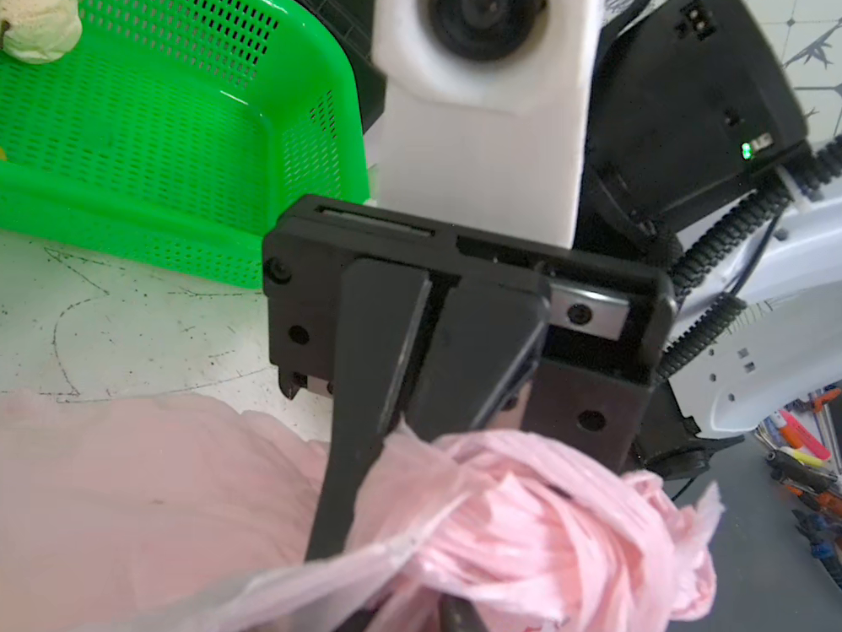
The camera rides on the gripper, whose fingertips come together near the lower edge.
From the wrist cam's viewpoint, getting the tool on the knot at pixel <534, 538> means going up.
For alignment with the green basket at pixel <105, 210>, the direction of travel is left.
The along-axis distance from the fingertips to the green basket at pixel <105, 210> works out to twenty-four centimetres.
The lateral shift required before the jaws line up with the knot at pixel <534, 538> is three centimetres to the right.
